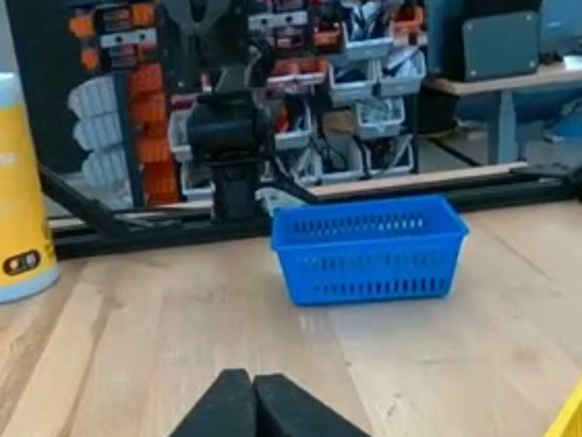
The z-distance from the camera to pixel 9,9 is 3.29 m.
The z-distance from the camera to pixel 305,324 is 0.53 m.
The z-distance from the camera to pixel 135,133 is 2.44 m.
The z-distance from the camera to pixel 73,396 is 0.44 m.
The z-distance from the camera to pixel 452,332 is 0.50 m.
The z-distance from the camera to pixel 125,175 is 2.58 m.
